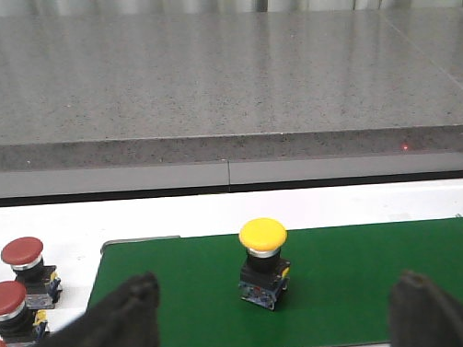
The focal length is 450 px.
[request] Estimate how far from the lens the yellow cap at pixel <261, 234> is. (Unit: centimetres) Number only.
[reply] 36.2
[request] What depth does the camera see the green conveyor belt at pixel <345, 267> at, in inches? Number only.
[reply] 17.0
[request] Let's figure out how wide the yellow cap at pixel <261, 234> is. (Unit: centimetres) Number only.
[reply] 3.8
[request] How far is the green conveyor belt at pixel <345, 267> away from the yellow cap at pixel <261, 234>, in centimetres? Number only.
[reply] 11.2
